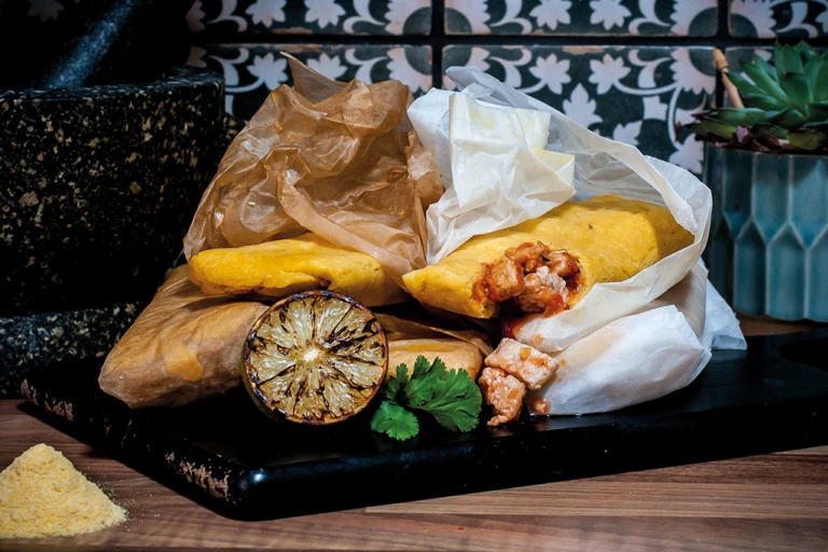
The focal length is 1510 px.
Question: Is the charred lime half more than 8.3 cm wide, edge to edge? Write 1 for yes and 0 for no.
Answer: 0

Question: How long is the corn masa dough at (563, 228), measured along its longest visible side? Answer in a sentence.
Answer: I'd guess 11.8 cm.

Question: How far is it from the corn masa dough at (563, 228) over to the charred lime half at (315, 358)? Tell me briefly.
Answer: About 13.4 cm apart.

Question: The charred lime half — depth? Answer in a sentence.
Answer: The charred lime half sits about 57.8 cm away.

